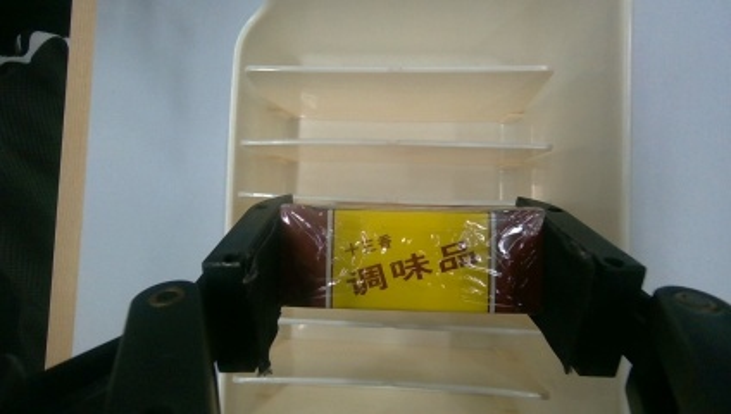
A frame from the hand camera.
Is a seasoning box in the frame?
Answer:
Yes
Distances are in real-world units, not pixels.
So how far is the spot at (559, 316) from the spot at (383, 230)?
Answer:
4.0 centimetres
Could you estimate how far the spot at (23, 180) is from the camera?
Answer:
24.3 centimetres
